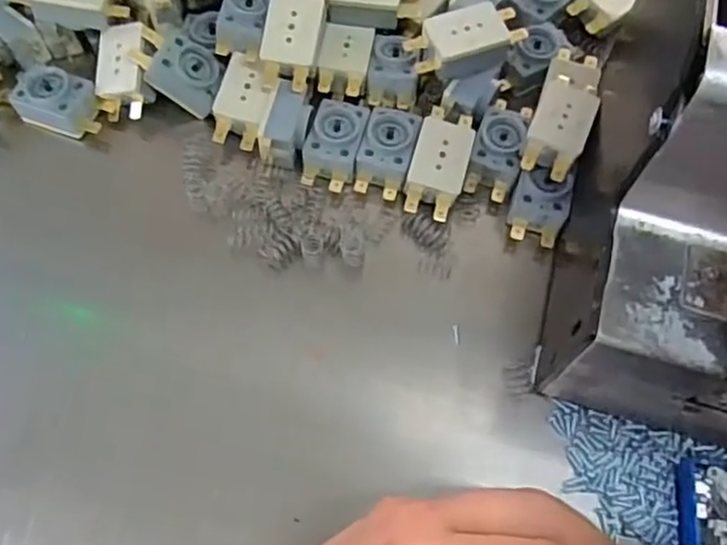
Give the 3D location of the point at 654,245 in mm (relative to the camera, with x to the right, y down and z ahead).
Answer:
(104, -10, 235)

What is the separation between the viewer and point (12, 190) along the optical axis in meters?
0.356

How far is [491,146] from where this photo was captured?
1.076 feet

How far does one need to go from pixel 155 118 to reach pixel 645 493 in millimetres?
302

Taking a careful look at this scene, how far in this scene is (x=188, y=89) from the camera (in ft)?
1.113

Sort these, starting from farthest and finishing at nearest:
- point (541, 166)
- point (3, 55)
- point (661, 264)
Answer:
point (3, 55) → point (541, 166) → point (661, 264)

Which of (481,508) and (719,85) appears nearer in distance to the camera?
(719,85)

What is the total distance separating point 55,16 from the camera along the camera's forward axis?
34.5 cm

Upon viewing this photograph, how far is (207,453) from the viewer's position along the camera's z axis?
1.306ft

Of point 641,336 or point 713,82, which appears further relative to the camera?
point 641,336

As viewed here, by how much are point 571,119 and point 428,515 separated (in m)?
0.198

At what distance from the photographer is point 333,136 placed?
0.328 m

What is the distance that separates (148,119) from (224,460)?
20.5 cm

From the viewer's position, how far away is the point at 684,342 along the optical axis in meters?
0.220

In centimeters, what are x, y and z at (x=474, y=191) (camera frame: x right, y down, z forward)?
(5.6, -4.1, 33.3)

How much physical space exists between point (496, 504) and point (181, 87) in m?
0.253

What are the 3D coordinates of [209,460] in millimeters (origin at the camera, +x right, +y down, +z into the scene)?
(-94, 115, 398)

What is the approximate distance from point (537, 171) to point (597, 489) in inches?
5.80

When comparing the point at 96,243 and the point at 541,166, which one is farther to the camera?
the point at 96,243

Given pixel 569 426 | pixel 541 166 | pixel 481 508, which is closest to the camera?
pixel 481 508

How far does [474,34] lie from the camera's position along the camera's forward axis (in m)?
0.322

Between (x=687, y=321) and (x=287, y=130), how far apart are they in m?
0.198

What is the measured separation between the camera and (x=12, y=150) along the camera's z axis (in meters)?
0.358
